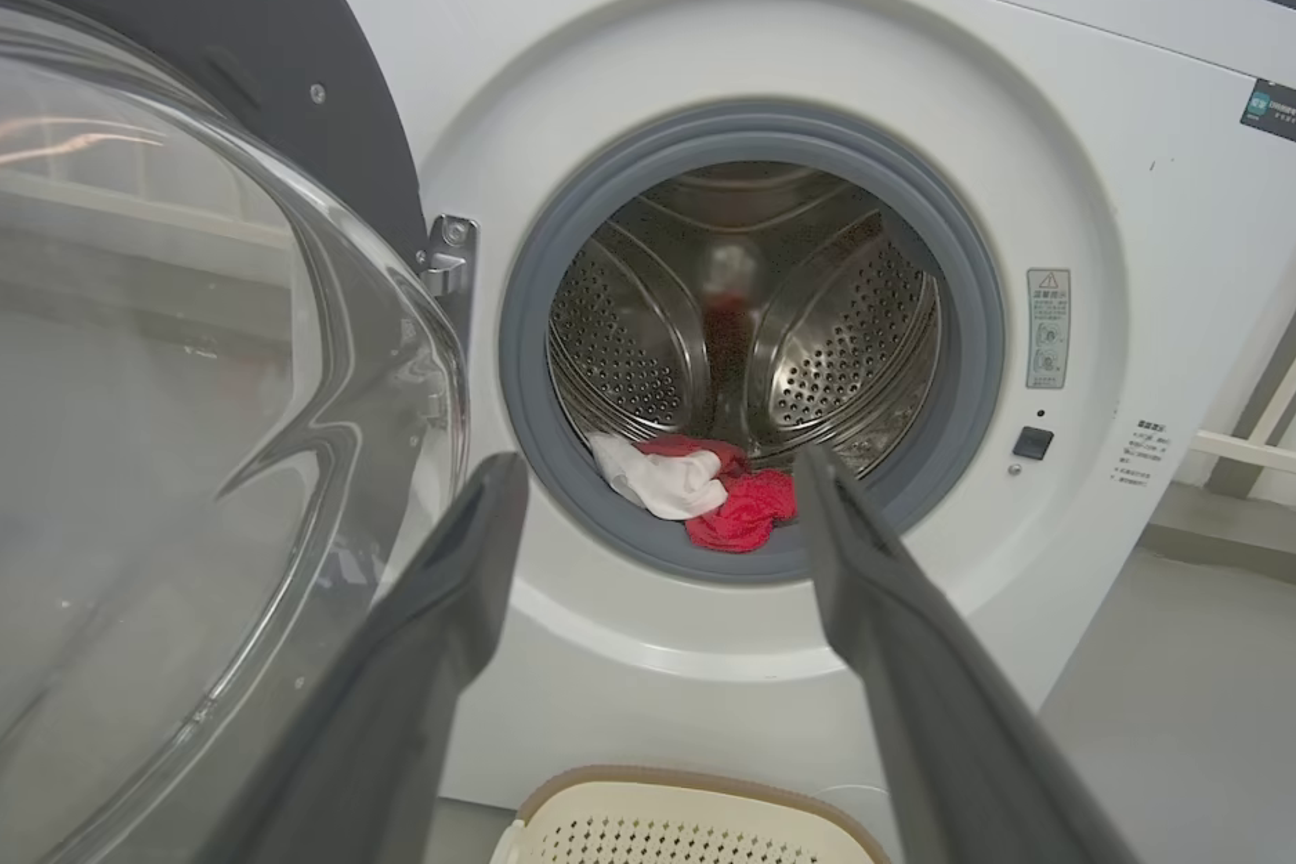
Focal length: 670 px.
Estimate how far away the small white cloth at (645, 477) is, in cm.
54.8
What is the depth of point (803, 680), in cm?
52.5
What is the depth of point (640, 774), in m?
0.536
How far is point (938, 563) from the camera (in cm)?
50.3
